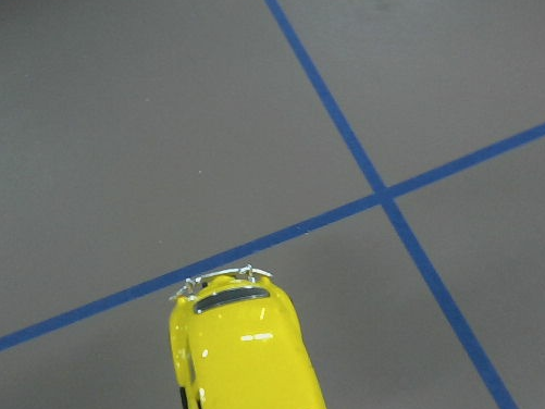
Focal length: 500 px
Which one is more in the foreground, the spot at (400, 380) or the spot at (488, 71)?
spot at (400, 380)

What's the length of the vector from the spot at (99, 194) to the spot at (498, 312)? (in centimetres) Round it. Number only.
32

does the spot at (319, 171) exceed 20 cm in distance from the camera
Yep

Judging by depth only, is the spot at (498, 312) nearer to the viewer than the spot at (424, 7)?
Yep

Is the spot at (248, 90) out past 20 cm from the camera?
Yep

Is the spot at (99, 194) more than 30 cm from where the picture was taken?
Yep

